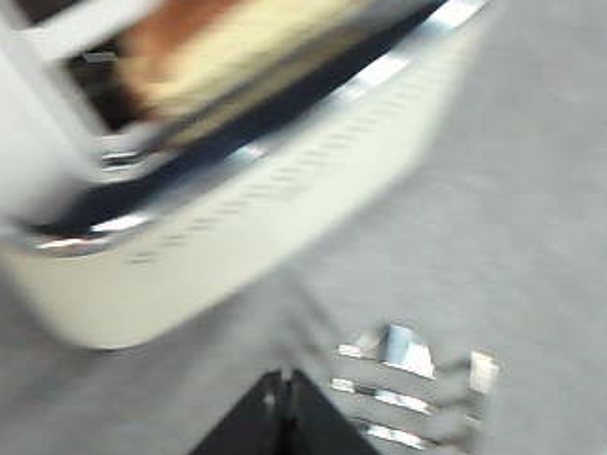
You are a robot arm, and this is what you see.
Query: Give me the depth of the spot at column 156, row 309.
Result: Around 40.1 cm
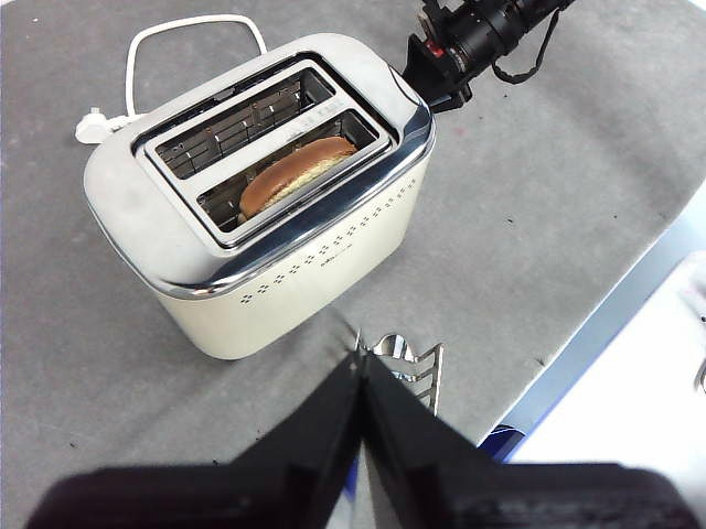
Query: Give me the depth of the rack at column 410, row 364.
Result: Around 49.0 cm
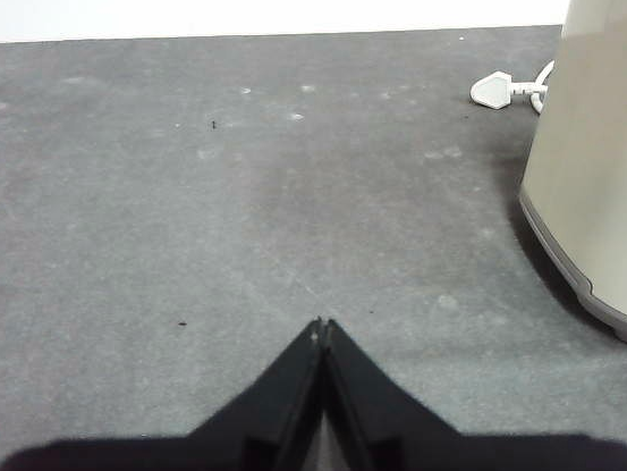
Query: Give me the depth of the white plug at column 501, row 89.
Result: Around 48.9 cm
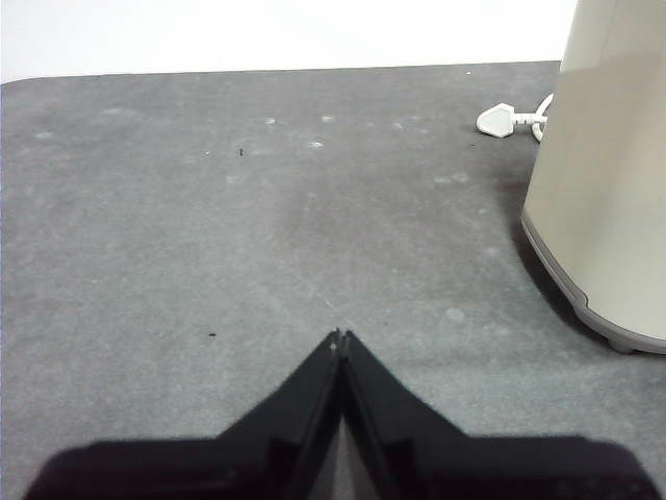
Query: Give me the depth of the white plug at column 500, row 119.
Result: Around 49.6 cm
